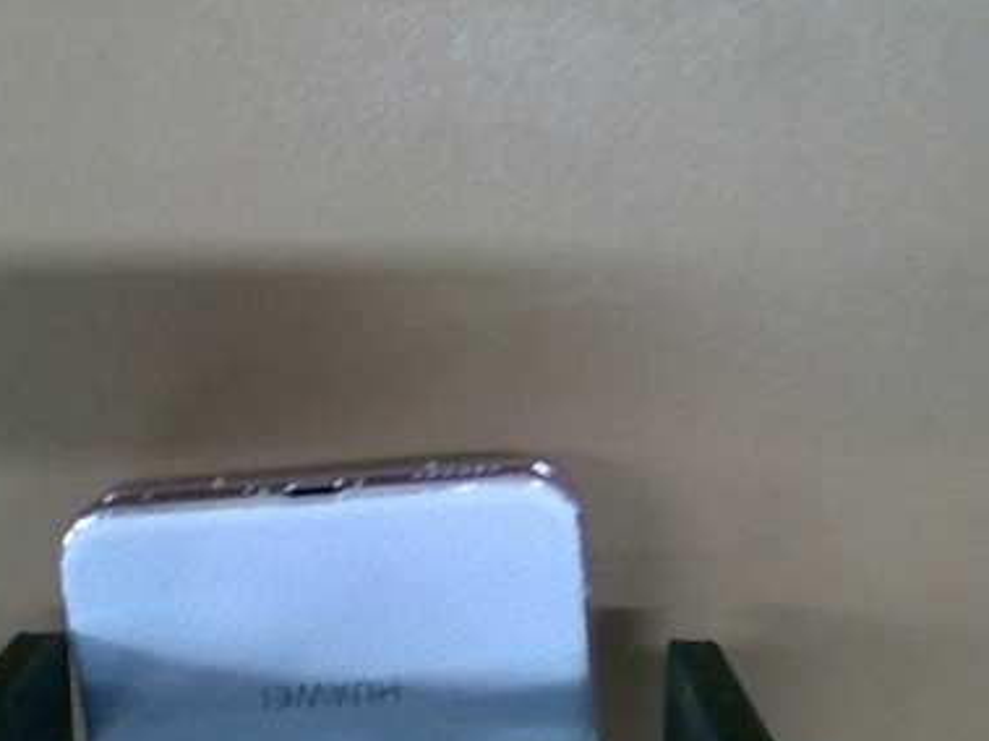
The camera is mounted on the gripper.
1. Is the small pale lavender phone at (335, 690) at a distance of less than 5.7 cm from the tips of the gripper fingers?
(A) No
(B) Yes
(B)
